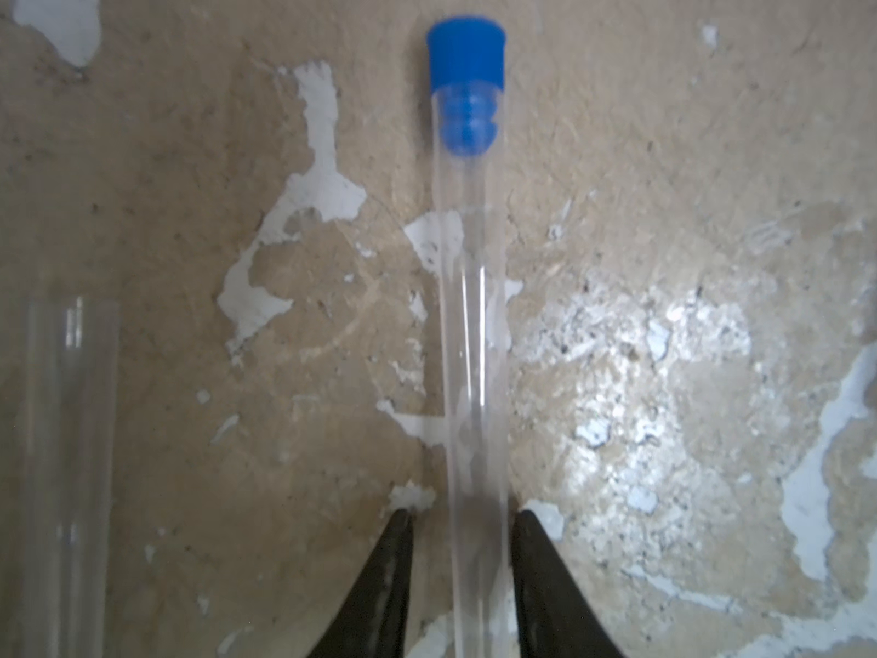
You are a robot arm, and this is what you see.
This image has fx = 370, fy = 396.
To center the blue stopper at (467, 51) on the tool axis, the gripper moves 1 mm right and 100 mm up.
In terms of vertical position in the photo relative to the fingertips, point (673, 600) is further down.
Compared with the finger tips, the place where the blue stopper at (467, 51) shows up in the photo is higher.
